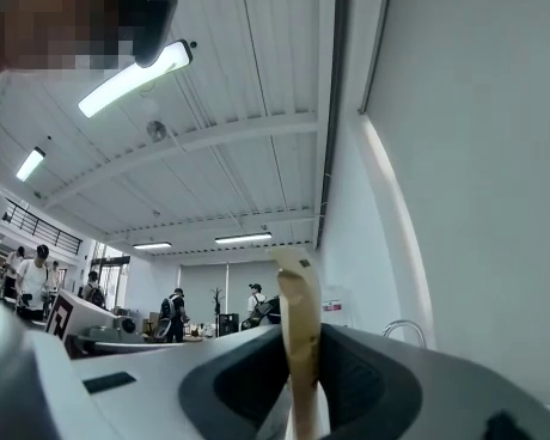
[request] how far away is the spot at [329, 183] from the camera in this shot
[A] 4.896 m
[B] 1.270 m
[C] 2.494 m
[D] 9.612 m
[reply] C
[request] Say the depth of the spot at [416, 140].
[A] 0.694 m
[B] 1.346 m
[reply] A
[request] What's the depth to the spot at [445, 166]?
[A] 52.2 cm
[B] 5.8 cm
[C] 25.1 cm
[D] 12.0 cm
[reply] A
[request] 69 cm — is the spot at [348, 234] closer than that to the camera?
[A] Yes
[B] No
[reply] B
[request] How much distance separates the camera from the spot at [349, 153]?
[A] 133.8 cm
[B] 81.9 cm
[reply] A
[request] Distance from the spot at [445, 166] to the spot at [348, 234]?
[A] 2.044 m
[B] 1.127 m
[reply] B
